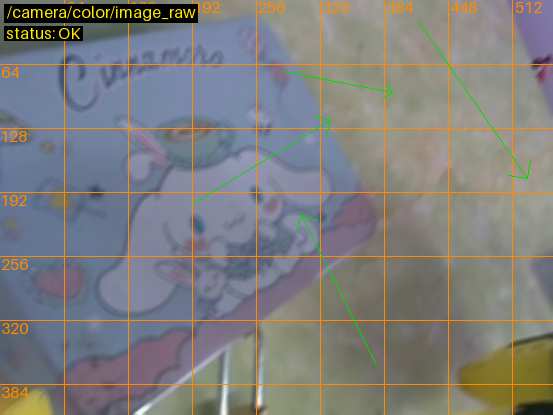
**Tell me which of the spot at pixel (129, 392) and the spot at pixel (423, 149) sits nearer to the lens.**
spot at pixel (129, 392)

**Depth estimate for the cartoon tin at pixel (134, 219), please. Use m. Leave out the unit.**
0.198

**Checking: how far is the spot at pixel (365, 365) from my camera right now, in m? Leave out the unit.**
0.338

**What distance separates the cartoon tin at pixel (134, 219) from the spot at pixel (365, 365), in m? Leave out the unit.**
0.202

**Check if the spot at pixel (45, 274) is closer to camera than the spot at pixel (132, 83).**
yes

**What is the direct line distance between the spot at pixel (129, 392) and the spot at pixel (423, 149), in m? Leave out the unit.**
0.359

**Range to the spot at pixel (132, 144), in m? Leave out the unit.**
0.208

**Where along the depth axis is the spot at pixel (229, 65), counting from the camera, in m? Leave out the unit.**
0.254

